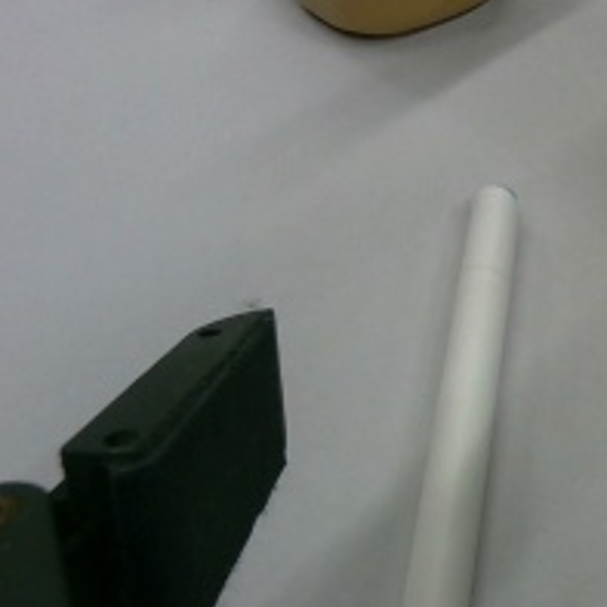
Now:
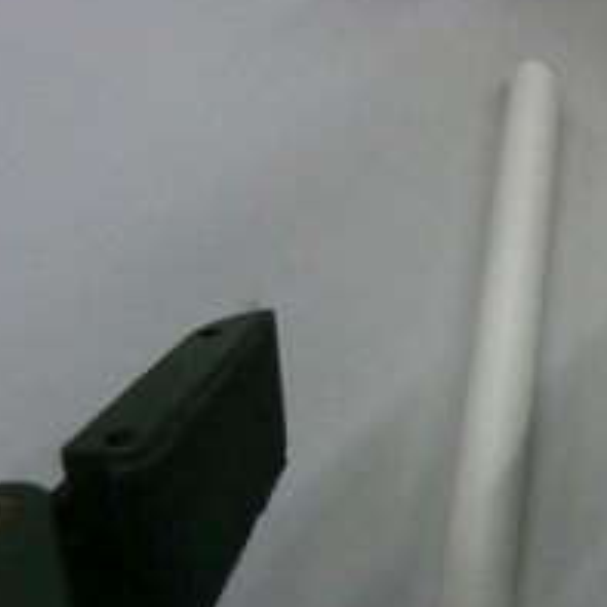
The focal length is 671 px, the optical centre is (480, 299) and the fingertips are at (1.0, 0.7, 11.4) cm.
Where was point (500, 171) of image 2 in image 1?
[459, 288]
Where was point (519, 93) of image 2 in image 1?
[480, 213]
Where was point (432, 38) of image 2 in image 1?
[402, 159]
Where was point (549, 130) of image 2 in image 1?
[508, 248]
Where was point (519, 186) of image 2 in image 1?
[476, 304]
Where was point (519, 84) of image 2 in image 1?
[480, 205]
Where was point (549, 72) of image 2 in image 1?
[509, 195]
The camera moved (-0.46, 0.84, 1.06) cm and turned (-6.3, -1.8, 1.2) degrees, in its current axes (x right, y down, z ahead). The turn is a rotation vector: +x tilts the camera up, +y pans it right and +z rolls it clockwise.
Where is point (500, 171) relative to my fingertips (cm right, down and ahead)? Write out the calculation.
Match in image 1: (459, 288)
Lens distortion: small
With the camera's turn undone = (459, 288) rotated by (6.3, 1.8, -1.2) degrees = (479, 214)
Shift in y = 214 - 171 = 43 px
Pixels from centre = 214 - 299 = -85 px
Depth = (focal length * move down - pixels from centre * move ahead) / shift = (671 * 0.84 - (-85) * 1.06) / 43 = (563.64 - (-90.1)) / 43 = 653.74 / 43 = 15.2 cm
Right of the camera = (x - centre x) * depth / focal length = (500 - 480) * 15.2 / 671 = 0.5 cm
Down from the camera = (y - centre y) * depth / focal length = (171 - 299) * 15.2 / 671 = -2.9 cm
Offset = (right, down, depth) - fingertips = (0.5, -2.9, 15.2) - (1.0, 0.7, 11.4) = (-0.5, -3.6, 3.8) cm
Would the fingertips close on that exact spot? no
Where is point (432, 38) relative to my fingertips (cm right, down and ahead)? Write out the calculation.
Match in image 1: (402, 159)
Lens distortion: small
With the camera's turn undone = (402, 159) rotated by (6.3, 1.8, -1.2) degrees = (418, 82)
Shift in y = 82 - 38 = 44 px
Pixels from centre = 82 - 299 = -217 px
Depth = (focal length * move down - pixels from centre * move ahead) / shift = (671 * 0.84 - (-217) * 1.06) / 44 = (563.64 - (-230.02)) / 44 = 793.66 / 44 = 18.0 cm
Right of the camera = (x - centre x) * depth / focal length = (432 - 480) * 18.0 / 671 = -1.3 cm
Down from the camera = (y - centre y) * depth / focal length = (38 - 299) * 18.0 / 671 = -7.0 cm
Offset = (right, down, depth) - fingertips = (-1.3, -7.0, 18.0) - (1.0, 0.7, 11.4) = (-2.3, -7.7, 6.6) cm
Would the fingertips close on that exact spot? no
